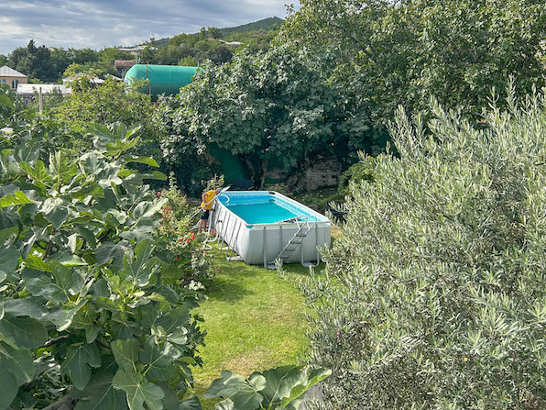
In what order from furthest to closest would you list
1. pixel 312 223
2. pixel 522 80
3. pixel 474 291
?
1. pixel 522 80
2. pixel 312 223
3. pixel 474 291

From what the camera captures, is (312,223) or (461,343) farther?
(312,223)

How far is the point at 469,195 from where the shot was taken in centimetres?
281

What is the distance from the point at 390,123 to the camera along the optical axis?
383 centimetres

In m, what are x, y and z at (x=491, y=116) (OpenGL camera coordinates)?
(1.48, 0.60, -3.26)

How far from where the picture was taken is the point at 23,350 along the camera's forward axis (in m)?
1.43

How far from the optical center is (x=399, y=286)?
2976 mm

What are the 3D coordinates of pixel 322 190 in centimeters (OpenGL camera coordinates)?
(173, 52, -1690)

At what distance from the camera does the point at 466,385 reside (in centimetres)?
268

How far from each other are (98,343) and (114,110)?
12.5 m

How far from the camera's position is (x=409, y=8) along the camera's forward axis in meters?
14.7

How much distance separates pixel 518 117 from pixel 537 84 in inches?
470

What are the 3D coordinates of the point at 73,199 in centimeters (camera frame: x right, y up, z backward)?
(-78, 2, -192)

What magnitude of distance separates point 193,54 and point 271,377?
260ft

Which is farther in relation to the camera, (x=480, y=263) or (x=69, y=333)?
(x=480, y=263)

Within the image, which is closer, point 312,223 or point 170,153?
point 312,223

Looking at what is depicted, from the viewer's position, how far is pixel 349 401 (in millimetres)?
3199

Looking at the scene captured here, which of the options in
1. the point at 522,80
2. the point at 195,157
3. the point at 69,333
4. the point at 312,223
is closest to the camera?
the point at 69,333

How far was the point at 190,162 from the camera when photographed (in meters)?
15.7

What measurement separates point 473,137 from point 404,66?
12740 mm

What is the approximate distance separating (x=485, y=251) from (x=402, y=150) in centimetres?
105

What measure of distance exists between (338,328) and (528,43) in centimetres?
1305

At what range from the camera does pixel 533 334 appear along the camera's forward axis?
2.44 m
